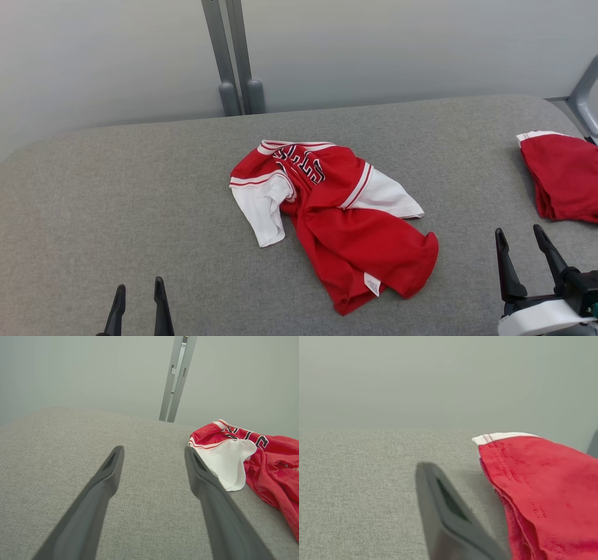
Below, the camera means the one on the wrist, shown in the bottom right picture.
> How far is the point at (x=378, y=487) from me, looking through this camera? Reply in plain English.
The depth of the point at (x=378, y=487) is 34.6 cm.
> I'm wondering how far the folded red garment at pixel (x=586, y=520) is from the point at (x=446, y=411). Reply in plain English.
The point at (x=446, y=411) and the folded red garment at pixel (x=586, y=520) sit about 53.0 cm from each other.
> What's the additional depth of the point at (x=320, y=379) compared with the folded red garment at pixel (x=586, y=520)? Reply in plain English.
Relative to the camera, the point at (x=320, y=379) is deeper than the folded red garment at pixel (x=586, y=520) by 38.4 cm.
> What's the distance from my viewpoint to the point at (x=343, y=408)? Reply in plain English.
The z-distance from the camera to the point at (x=343, y=408) is 74.5 cm.
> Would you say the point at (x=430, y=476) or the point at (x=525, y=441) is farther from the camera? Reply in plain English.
For the point at (x=430, y=476) versus the point at (x=525, y=441), the deeper object is the point at (x=525, y=441).
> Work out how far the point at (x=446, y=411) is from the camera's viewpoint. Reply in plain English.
Looking through the camera, the point at (x=446, y=411) is about 81.8 cm away.
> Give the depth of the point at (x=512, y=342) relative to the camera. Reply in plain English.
The z-distance from the camera to the point at (x=512, y=342) is 78.5 cm.
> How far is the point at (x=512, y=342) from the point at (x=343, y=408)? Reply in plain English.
The straight-line distance between the point at (x=512, y=342) and the point at (x=343, y=408) is 36.2 cm.
